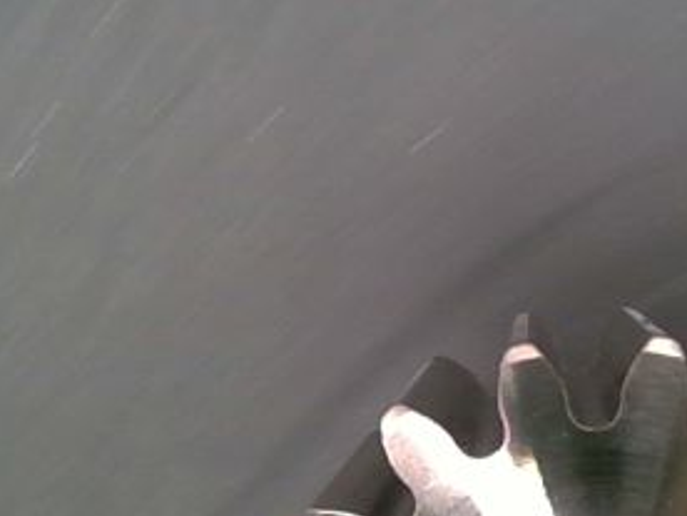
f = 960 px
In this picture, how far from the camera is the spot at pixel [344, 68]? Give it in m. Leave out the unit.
0.144
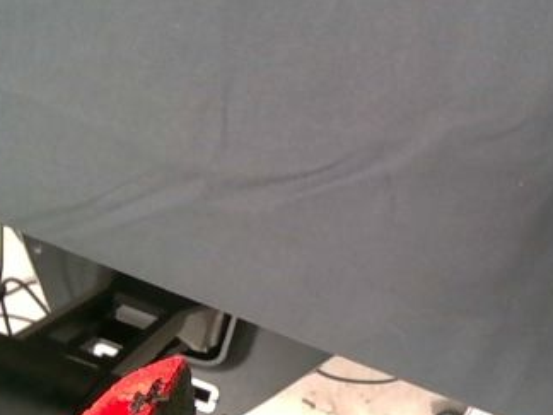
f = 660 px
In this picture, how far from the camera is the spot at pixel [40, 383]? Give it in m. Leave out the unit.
0.585
